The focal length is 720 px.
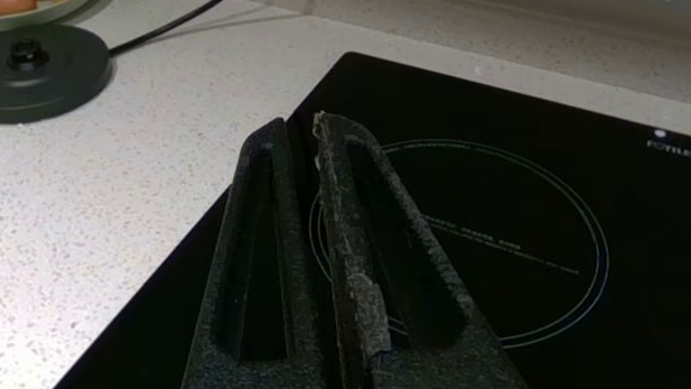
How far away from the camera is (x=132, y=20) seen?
0.688 m

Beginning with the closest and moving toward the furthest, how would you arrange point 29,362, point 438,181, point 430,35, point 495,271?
point 29,362 < point 495,271 < point 438,181 < point 430,35

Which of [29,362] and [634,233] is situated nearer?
[29,362]

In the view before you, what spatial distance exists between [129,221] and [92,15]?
1.000 feet

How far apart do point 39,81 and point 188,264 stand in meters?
0.246

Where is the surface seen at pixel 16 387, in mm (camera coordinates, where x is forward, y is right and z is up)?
(387, -184, -108)

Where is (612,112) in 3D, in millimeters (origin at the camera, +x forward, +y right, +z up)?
(599, 206, 65)

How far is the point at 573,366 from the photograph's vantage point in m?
0.420

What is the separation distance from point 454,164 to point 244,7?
11.75 inches

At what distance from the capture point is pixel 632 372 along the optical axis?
16.51 inches

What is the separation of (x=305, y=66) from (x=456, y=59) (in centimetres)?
13.3

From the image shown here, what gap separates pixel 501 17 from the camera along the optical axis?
0.645m

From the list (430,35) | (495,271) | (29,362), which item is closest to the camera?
(29,362)

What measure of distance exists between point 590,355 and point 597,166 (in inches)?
6.69

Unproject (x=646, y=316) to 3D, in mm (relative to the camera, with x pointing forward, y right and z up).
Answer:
(450, 172, -71)

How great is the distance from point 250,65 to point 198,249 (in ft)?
0.745

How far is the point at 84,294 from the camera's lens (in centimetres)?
43.7

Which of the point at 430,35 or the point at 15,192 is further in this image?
the point at 430,35

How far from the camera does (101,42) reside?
2.066 feet

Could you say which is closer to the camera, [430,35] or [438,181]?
[438,181]

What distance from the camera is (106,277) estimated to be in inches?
17.67

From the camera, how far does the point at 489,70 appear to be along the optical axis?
63.6 cm

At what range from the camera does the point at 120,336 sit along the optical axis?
412 mm
